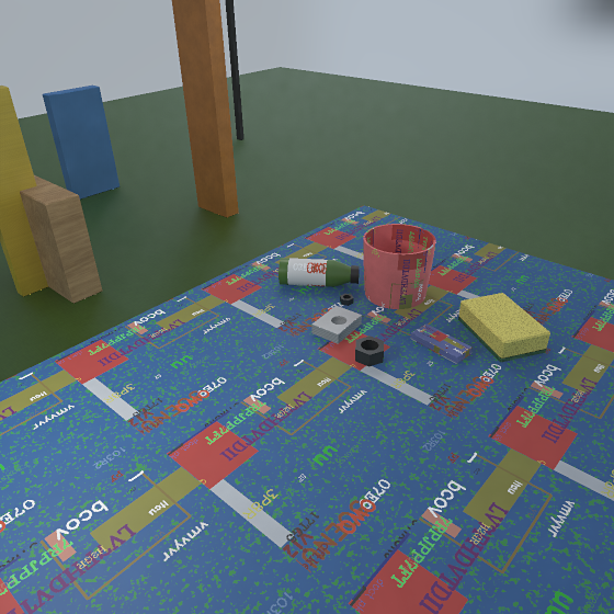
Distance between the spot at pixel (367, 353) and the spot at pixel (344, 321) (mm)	98
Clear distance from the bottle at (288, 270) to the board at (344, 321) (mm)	68
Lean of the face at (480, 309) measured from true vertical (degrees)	89
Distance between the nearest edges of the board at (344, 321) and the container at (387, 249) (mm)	58
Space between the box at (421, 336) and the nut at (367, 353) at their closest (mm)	54
